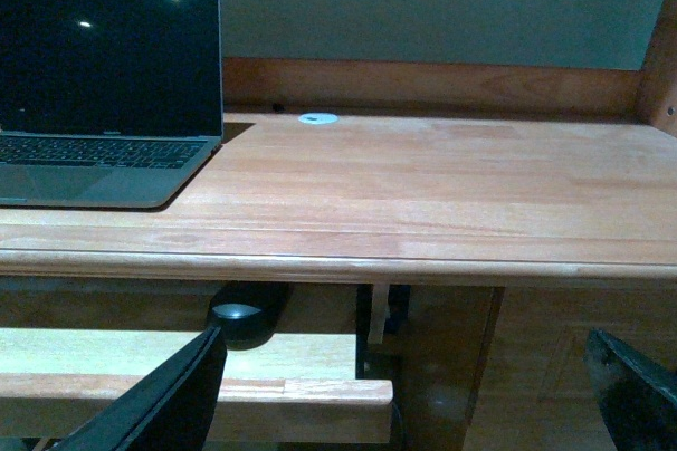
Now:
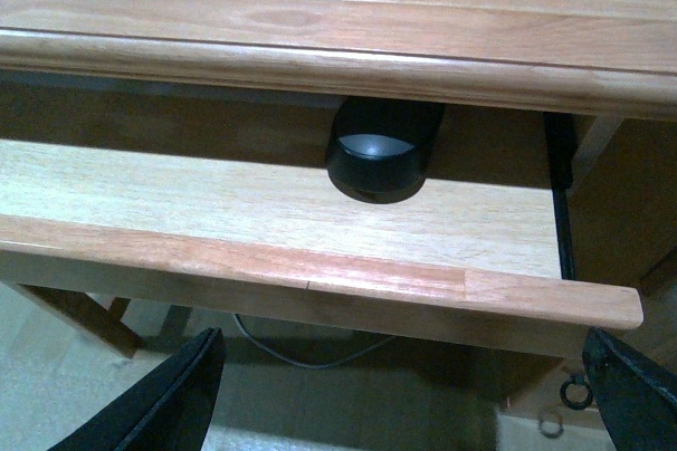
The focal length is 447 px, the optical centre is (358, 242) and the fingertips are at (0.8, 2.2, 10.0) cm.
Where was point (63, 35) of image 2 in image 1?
[36, 251]
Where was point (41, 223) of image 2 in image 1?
out of view
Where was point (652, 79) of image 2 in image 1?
[380, 261]
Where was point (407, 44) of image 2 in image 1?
[249, 249]
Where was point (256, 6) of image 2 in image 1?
[163, 233]
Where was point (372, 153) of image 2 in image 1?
[234, 315]
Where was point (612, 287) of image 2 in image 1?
[377, 381]
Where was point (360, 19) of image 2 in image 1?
[224, 238]
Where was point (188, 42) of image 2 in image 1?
[118, 253]
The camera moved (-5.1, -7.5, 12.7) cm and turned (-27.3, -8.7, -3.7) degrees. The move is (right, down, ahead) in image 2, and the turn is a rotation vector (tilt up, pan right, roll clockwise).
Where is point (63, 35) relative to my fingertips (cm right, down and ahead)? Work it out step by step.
Same point in image 1: (36, 251)
Lens distortion: small
Corrected for the turn = (36, 251) rotated by (27.3, 8.7, 3.7) degrees = (107, 12)
Disparity in x = 107 - 63 = 44 px
Pixels from centre = 107 - 358 = -251 px
Depth = (focal length * move right - pixels from centre * move ahead) / disparity = (447 * (-5.1) - (-251) * 12.7) / 44 = (-2279.7 - (-3187.7)) / 44 = 908 / 44 = 20.6 cm
Right of the camera ≈ -13.8 cm
Down from the camera ≈ -9.7 cm
From the fingertips = (right, down, depth) - fingertips = (-13.8, -9.7, 20.6) - (0.8, 2.2, 10.0) = (-14.6, -11.9, 10.6) cm
Would the fingertips close on that exact spot? no
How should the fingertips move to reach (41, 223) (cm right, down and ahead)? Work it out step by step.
Same point in image 1: out of view, so can't triangulate
Depth ≈ 22.9 cm
Right of the camera ≈ -16.4 cm
Down from the camera ≈ -1.0 cm
From the fingertips = (right, down, depth) - fingertips = (-16.4, -1.0, 22.9) - (0.8, 2.2, 10.0) = (-17.2, -3.2, 12.9) cm
Would the fingertips close on that exact spot? no
